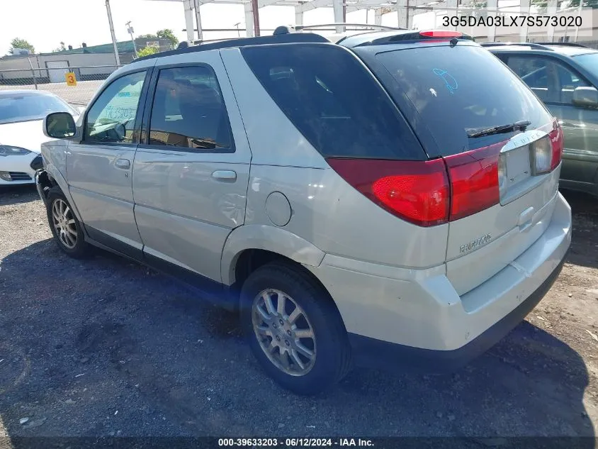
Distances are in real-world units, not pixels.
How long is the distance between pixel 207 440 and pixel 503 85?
245 centimetres

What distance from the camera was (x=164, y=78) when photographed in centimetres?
307

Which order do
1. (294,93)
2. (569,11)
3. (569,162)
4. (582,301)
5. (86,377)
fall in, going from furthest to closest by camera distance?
(569,11)
(569,162)
(582,301)
(86,377)
(294,93)

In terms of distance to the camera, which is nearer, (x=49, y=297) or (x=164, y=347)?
(x=164, y=347)

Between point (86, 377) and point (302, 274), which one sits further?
point (86, 377)

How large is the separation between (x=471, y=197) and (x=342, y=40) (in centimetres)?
100

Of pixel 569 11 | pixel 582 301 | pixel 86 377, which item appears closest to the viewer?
pixel 86 377

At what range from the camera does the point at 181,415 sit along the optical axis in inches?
98.0

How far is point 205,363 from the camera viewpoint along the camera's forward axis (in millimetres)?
2913

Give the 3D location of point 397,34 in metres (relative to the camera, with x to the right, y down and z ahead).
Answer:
(0.52, -0.99, 2.36)

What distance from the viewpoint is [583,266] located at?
12.9ft

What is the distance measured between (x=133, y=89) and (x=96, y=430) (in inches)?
90.6

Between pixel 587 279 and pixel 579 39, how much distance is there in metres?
22.5

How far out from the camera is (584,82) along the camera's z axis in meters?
4.82

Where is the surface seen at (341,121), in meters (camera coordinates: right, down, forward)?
(0.19, -0.47, 2.06)

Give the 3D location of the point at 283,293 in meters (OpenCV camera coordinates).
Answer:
(-0.09, 0.37, 2.42)

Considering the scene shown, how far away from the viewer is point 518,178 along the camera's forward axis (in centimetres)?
223

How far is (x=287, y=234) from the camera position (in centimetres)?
221

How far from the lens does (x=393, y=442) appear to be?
223cm

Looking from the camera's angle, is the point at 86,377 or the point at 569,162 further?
the point at 569,162

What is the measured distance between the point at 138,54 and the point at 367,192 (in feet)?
101

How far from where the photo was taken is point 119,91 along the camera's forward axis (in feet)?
11.6

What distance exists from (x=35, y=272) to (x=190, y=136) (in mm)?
2713
